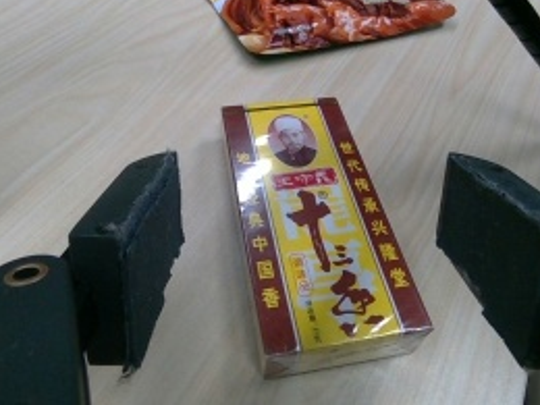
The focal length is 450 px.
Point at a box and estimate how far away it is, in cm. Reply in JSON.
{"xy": [335, 293], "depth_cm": 15.7}
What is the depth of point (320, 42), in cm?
29.0
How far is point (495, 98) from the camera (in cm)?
27.5
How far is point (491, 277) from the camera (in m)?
0.083
